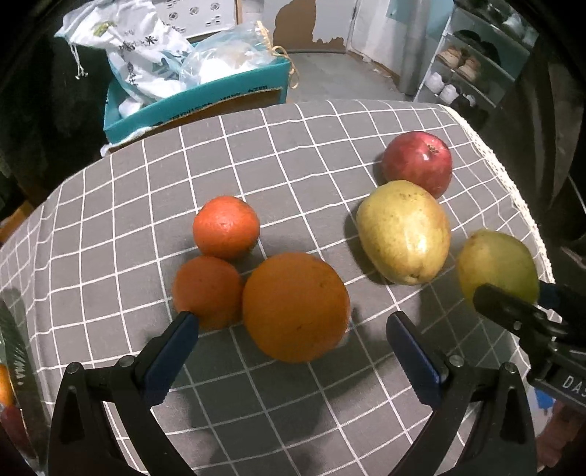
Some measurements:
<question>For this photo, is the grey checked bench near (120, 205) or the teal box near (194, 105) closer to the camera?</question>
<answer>grey checked bench</answer>
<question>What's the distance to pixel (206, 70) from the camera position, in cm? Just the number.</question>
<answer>30.5</answer>
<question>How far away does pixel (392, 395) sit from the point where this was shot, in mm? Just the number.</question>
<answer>122</answer>
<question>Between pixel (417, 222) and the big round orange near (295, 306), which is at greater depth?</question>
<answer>pixel (417, 222)</answer>
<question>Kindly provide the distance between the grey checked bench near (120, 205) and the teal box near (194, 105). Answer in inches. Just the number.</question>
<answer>9.3</answer>
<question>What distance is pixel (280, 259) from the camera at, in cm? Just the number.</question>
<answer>11.9</answer>
